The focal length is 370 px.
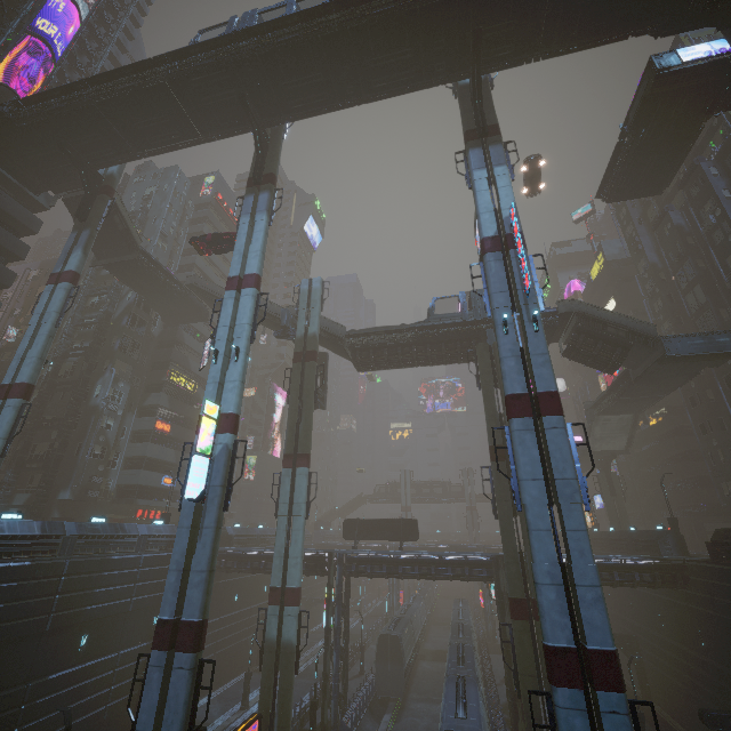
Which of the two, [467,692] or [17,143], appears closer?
[467,692]

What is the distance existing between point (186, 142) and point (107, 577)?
32.3 m

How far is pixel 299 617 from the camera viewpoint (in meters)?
24.2

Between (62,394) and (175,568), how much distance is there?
1326 inches

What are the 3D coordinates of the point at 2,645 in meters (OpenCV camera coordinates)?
(-19.01, 14.70, 19.16)

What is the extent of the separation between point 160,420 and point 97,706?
25854 mm

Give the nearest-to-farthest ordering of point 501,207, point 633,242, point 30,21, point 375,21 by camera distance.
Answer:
point 501,207 < point 375,21 < point 30,21 < point 633,242

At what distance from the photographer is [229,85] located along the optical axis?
24.8 metres

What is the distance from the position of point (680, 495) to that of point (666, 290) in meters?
24.7

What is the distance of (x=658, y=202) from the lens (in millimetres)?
44469

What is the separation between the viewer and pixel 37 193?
32312mm

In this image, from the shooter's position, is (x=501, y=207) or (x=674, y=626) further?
(x=674, y=626)

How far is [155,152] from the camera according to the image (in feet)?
98.9

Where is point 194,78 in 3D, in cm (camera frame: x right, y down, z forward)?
(-1144, -1924, 2448)

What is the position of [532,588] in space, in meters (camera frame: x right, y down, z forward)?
(9.86, 13.16, 21.55)

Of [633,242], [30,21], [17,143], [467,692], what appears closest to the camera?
[467,692]

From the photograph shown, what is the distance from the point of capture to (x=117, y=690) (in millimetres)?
24828

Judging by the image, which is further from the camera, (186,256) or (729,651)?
(186,256)

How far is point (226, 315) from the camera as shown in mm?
21797

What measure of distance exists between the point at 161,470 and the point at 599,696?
4442 centimetres

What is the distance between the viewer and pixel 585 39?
2247 centimetres

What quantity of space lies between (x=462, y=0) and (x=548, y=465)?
1008 inches

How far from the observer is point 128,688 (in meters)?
25.7
